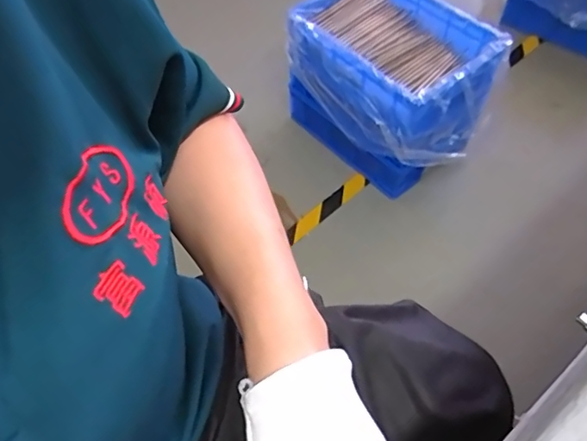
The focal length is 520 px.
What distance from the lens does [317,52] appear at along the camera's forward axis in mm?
1127

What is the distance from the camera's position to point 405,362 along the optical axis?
473mm

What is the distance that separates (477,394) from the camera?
0.451 meters

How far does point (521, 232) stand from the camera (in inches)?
52.69

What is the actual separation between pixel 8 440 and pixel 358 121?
102.1 cm

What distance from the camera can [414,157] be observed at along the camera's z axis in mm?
1089

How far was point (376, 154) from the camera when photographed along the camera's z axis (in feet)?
3.753

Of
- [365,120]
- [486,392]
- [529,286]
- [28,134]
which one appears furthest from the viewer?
[529,286]

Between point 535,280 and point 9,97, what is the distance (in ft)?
4.464

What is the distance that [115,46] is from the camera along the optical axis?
0.227m

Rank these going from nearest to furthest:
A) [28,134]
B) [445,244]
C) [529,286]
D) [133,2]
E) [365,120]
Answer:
[28,134], [133,2], [365,120], [529,286], [445,244]

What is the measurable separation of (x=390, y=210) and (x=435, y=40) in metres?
0.537

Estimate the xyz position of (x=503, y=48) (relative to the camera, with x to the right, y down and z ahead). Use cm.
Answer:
(42.8, -34.8, 106.4)

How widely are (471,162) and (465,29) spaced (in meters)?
0.380

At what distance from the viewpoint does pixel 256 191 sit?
0.323m

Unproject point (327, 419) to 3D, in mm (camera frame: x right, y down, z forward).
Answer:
(16, 94, 242)

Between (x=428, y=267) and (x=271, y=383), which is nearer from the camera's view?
(x=271, y=383)

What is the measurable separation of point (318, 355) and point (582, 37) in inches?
61.94

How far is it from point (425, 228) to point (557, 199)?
351 millimetres

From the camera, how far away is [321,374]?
0.811 ft

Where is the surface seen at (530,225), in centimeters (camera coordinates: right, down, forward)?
(61.3, 1.4, 133.6)

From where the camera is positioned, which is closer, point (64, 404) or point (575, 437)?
point (64, 404)
